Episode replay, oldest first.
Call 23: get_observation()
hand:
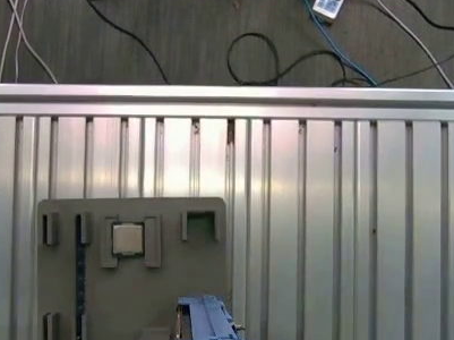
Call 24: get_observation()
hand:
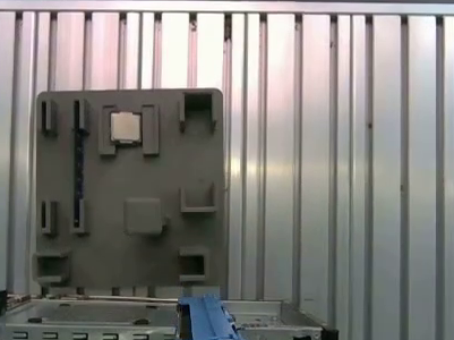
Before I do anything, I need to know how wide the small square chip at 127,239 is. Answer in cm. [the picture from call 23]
3.3 centimeters, roughly.
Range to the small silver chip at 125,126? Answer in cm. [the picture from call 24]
Roughly 48.8 centimeters.
